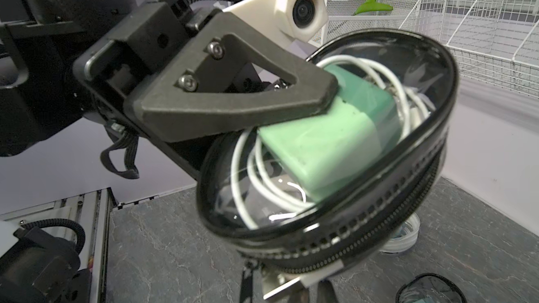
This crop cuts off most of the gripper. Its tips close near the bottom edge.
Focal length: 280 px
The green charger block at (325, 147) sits 9.2 cm from the camera.
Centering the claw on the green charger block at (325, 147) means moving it 0.5 cm right and 4.5 cm up.
